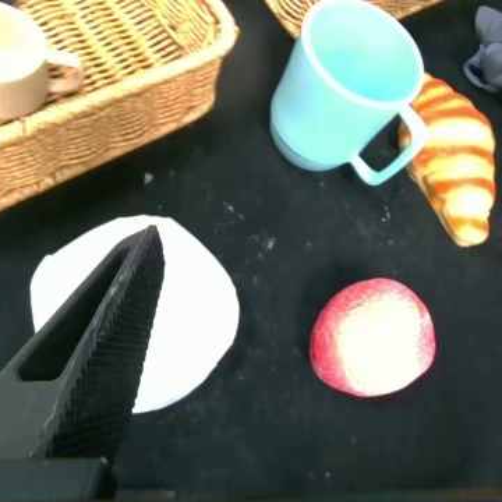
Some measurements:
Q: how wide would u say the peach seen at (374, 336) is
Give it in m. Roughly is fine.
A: Roughly 0.07 metres.
